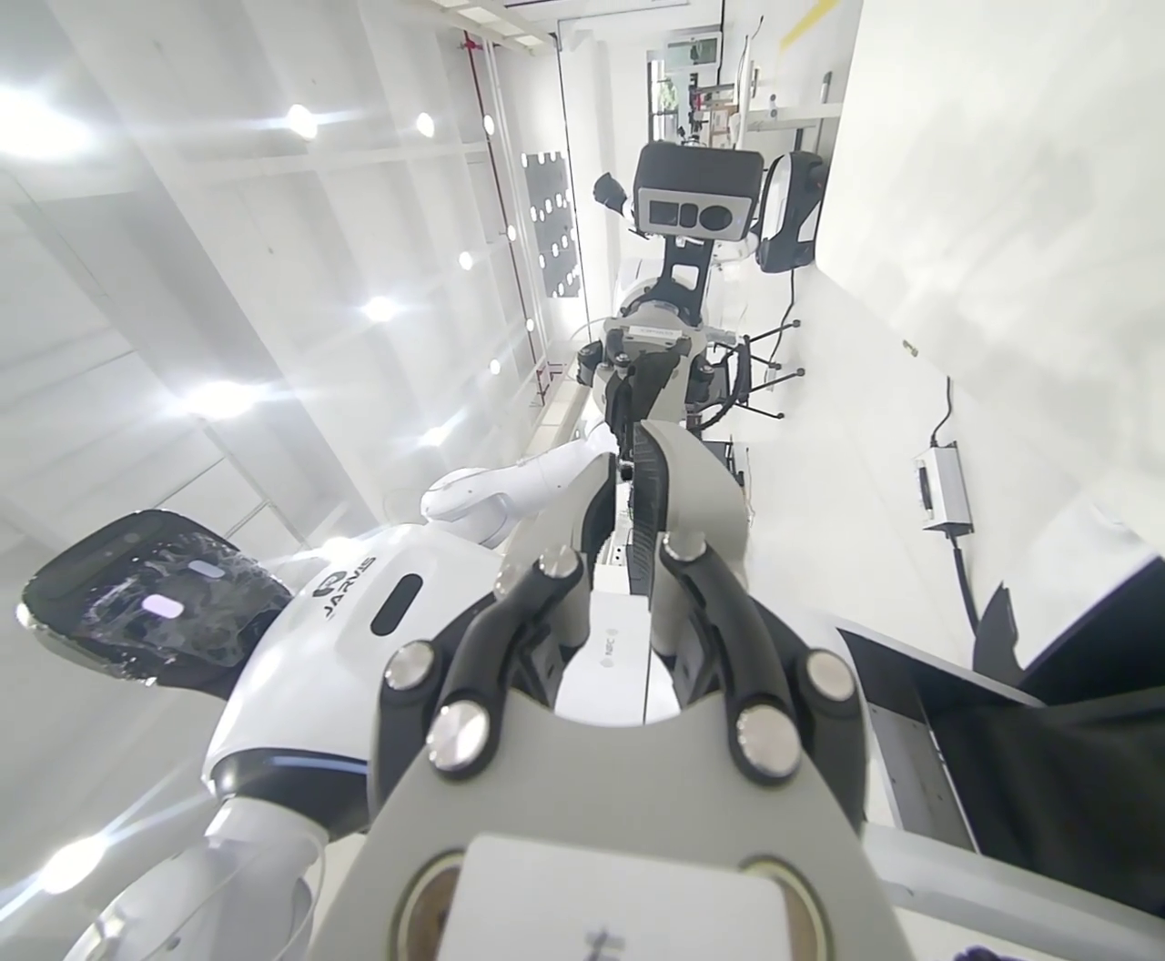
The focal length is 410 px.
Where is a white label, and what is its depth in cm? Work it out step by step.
Location: (528, 899)
Edge pixels: (454, 897), (783, 897)
Apparent size = 783 - 454 = 329 px
Actual size ≈ 4.1 cm
Depth = focal length * actual size / apparent size = 410 * 4.1 / 329 = 5.1 cm
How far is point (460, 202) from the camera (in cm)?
566.9
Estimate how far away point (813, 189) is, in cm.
228.1
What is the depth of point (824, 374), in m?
2.49
